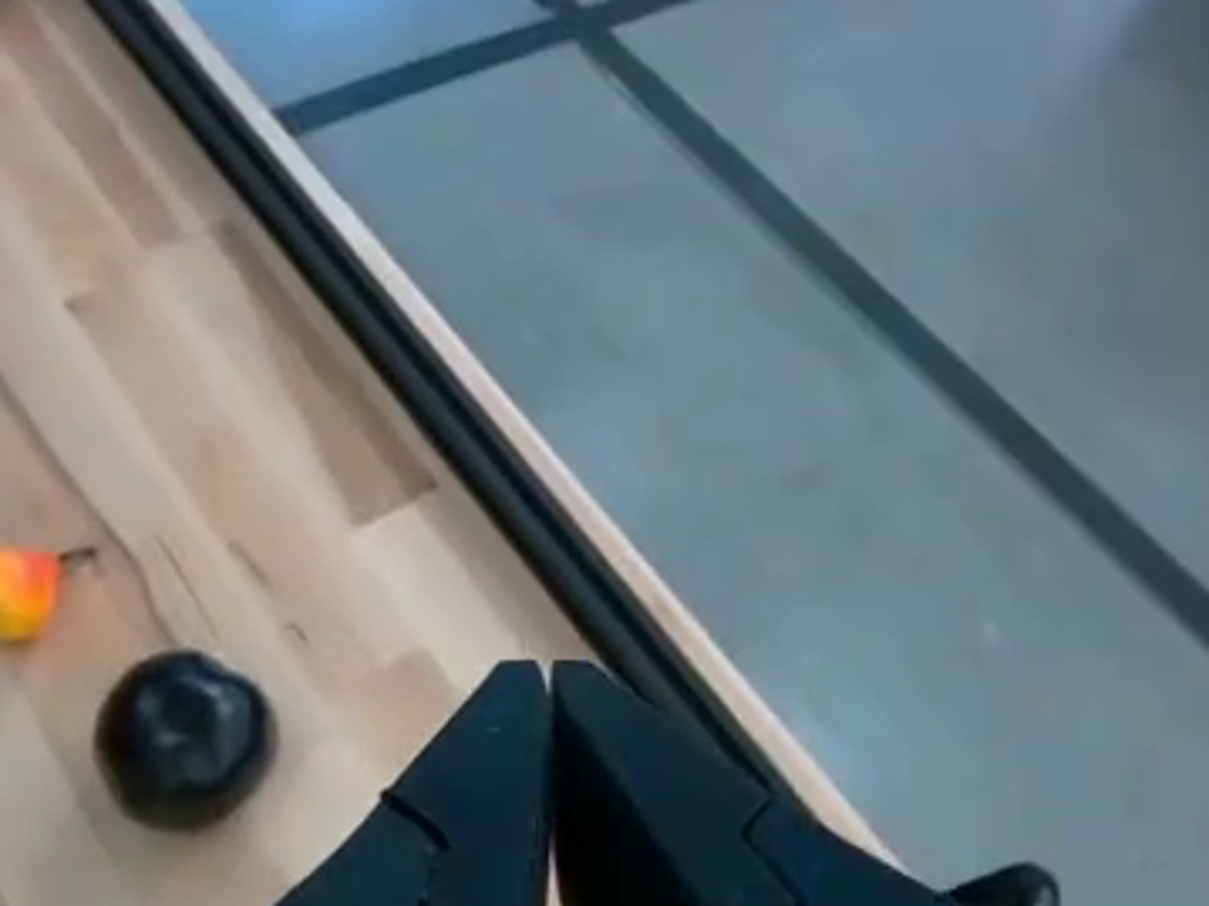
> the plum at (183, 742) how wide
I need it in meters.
0.054 meters
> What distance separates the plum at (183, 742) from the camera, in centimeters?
34.0 centimeters
